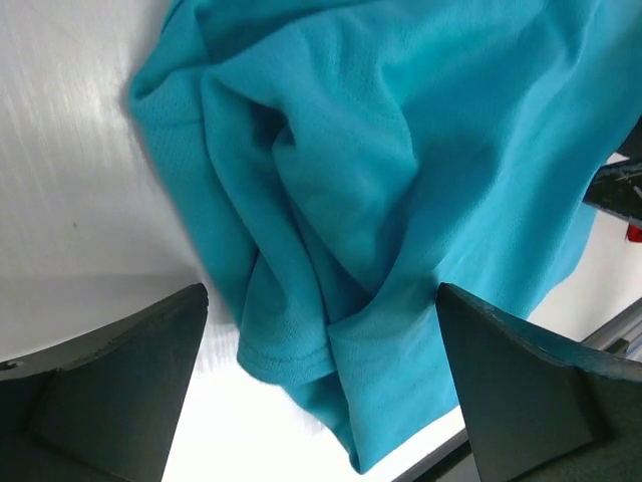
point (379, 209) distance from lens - 5 in
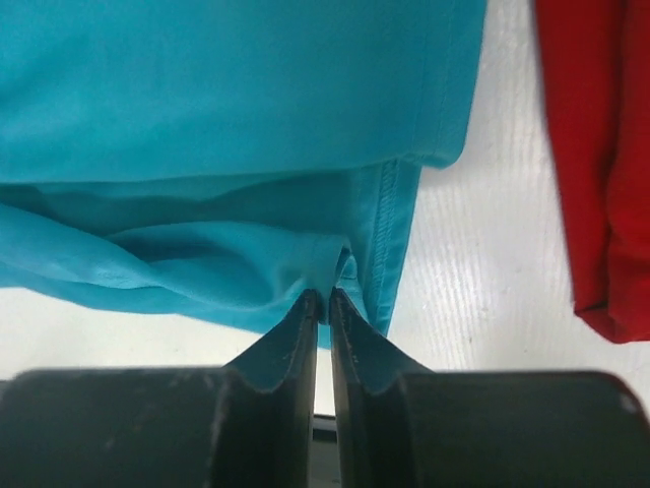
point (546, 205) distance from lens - 6 in
